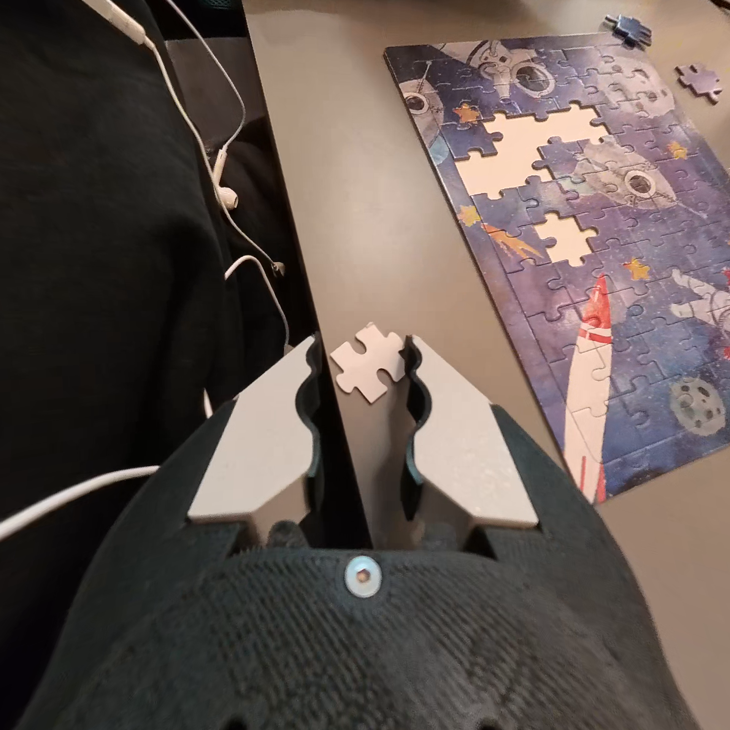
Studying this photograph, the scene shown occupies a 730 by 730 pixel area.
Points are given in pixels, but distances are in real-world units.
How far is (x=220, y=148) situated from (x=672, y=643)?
13.57 inches

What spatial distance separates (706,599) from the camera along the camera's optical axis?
140mm

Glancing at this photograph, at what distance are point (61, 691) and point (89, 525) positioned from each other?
0.067 metres

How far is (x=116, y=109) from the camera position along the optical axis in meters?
0.106

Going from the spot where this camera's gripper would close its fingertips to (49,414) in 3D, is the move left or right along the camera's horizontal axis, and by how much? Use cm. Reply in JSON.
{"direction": "left", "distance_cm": 8.1}

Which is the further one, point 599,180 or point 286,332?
point 599,180

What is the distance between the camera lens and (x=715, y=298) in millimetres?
188

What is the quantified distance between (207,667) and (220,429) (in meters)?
0.051

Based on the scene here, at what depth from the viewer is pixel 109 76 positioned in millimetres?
106

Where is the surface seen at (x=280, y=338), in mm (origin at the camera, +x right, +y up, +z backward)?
(-46, 15, -168)

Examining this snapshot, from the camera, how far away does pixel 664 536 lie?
146 millimetres

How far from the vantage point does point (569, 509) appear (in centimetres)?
6.4

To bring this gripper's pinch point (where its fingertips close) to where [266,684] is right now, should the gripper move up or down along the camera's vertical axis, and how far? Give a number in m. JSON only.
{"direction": "down", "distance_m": 0.056}

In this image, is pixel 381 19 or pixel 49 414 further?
pixel 381 19

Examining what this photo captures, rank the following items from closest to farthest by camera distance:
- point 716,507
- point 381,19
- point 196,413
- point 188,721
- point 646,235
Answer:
point 188,721
point 196,413
point 716,507
point 646,235
point 381,19

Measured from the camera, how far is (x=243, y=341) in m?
0.159

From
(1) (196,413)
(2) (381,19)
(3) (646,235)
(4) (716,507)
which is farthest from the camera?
(2) (381,19)

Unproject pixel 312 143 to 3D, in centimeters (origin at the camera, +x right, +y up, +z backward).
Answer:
(-3.1, 12.9, -17.9)

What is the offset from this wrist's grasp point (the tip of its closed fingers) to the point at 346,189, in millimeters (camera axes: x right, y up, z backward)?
(-11, 85, -21)

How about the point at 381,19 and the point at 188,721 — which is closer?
the point at 188,721

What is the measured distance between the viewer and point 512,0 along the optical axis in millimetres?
238

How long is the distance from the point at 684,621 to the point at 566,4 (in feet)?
1.378

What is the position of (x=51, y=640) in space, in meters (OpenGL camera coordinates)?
(-0.092, -0.080, -0.089)

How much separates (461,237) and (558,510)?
0.153 m

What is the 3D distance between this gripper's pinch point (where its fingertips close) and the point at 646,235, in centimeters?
19.4

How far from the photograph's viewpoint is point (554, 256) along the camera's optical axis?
18.1cm

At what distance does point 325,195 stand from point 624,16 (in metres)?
0.317
